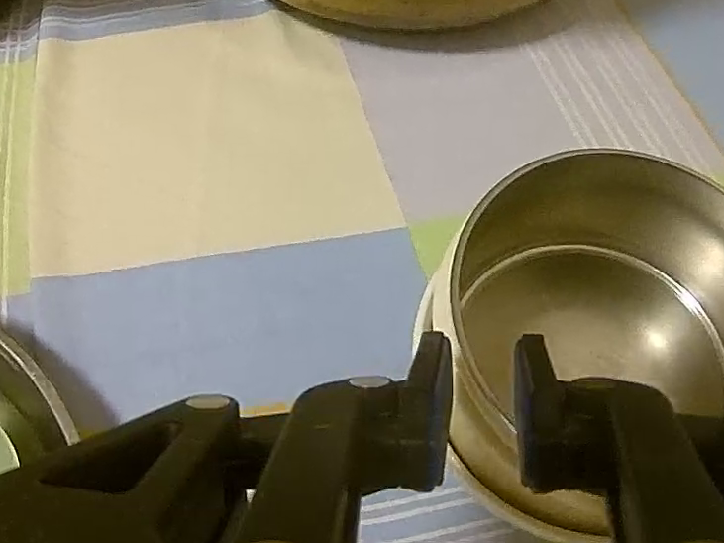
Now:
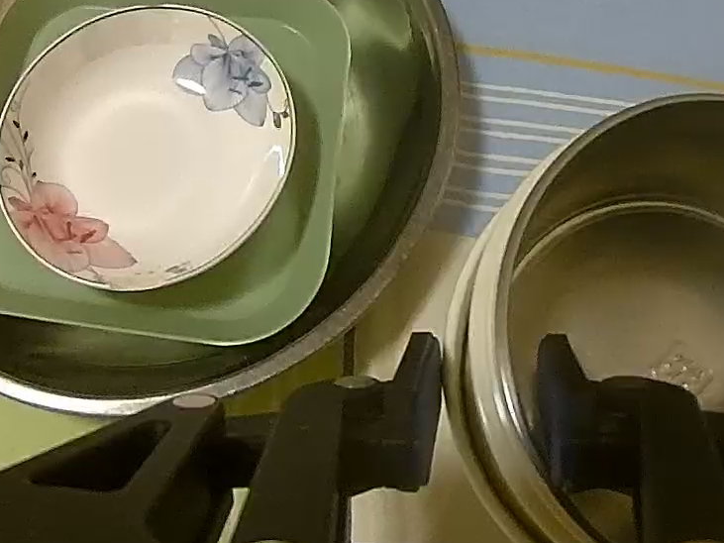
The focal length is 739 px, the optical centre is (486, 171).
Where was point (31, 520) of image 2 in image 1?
on the gripper
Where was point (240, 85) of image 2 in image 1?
out of view
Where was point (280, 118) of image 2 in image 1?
out of view
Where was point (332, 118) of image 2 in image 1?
hidden
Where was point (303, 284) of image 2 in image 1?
out of view
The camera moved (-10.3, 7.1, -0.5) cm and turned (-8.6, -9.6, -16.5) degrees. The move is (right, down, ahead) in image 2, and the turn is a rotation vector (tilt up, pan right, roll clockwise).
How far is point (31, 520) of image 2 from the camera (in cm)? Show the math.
Same point in image 1: it moves with the camera, so can't triangulate
Depth by eye ≈ 5.8 cm
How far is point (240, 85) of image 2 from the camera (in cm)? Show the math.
Same point in image 1: out of view, so can't triangulate
Depth by eye ≈ 24.4 cm
